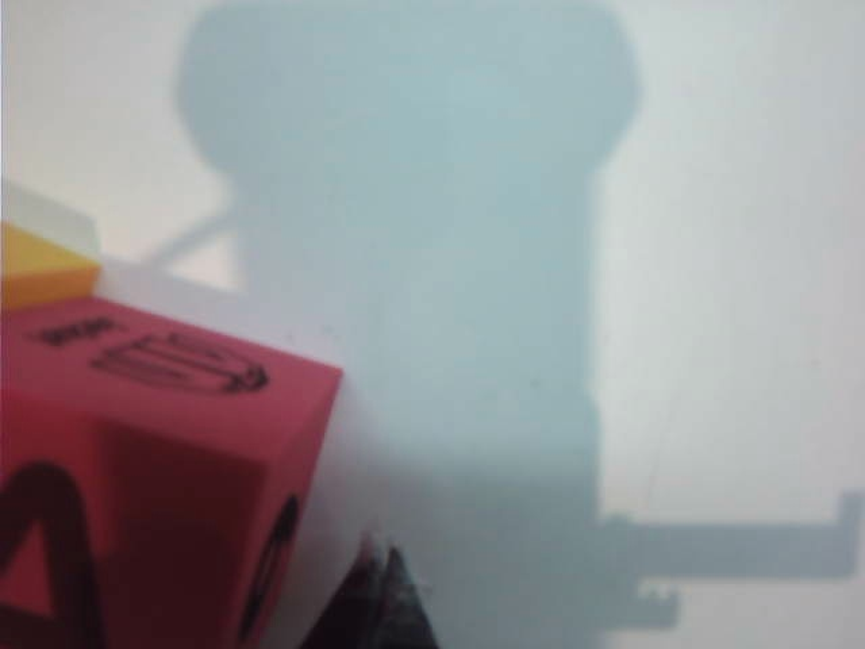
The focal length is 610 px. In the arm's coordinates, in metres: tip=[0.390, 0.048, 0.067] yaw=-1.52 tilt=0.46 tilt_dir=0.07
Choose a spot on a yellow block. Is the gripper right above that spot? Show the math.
Yellow block: pixel (43, 271)
Spot straight below the gripper: (400, 487)
Gap right in the image ≈ -0.059 m
Gap up in the image ≈ 0.043 m
Image right, in the arm's axes = (cos(yaw), sin(yaw)) = (cos(-1.52), sin(-1.52)) = (0.051, -0.999)
Image up, in the arm's axes = (-sin(yaw), cos(yaw)) = (0.999, 0.051)
Move = gap right × image right + gap up × image up = -0.059 × (0.051, -0.999) + 0.043 × (0.999, 0.051) = (0.040, 0.061) m
New position = tip + move = (0.390, 0.048) + (0.040, 0.061) = (0.430, 0.109) m
Distance to move = √(0.040² + 0.061²) = 0.073 m
Lined up (within 0.02 m)? 0.073 ≥ 0.02, so no
